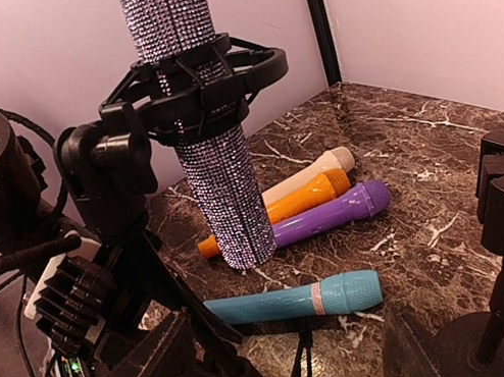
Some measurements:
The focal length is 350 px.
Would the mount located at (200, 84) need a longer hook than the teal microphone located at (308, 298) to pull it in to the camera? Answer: no
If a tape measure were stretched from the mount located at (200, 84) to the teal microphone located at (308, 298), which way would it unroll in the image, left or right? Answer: right
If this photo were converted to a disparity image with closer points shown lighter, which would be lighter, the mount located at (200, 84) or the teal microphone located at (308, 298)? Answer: the mount
